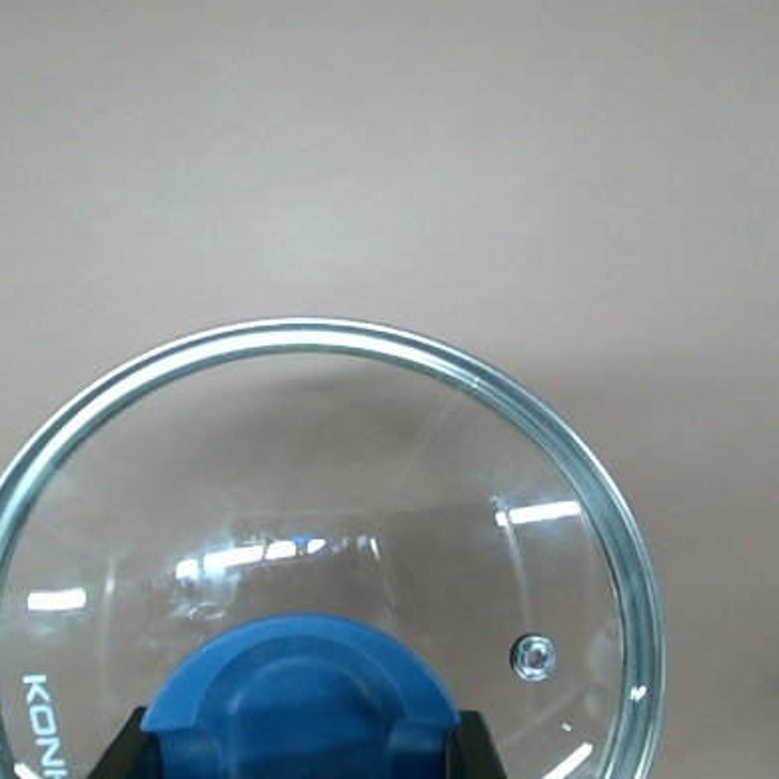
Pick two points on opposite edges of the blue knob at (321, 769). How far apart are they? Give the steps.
True size ≈ 5.0 cm
Opposite edges: (162, 769), (442, 769)
Size in the image = 442 - 162 = 280 px
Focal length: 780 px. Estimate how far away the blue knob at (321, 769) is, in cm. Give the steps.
Depth = focal length * true size / size in the image = 780 * 5.0 / 280 = 13.9 cm
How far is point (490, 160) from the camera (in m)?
0.320
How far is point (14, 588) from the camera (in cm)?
19.2
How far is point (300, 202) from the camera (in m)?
0.322
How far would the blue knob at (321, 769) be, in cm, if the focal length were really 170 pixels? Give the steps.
Depth = focal length * true size / size in the image = 170 * 5.0 / 280 = 3.0 cm
